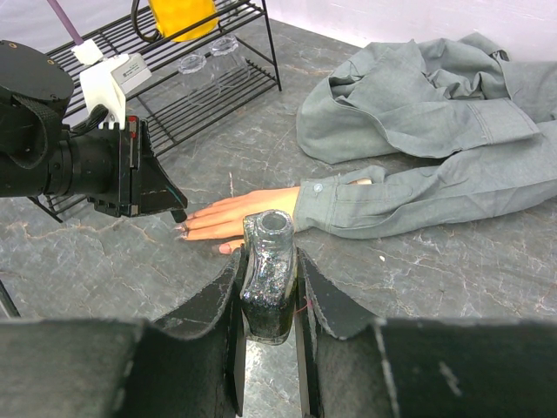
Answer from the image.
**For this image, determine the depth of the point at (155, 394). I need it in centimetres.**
3.0 cm

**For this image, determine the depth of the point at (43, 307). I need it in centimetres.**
43.7 cm

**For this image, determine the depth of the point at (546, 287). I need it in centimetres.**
35.9 cm

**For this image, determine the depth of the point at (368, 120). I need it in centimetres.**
44.1 cm

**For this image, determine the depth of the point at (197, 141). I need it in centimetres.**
57.1 cm

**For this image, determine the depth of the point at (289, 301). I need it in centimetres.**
8.8 cm

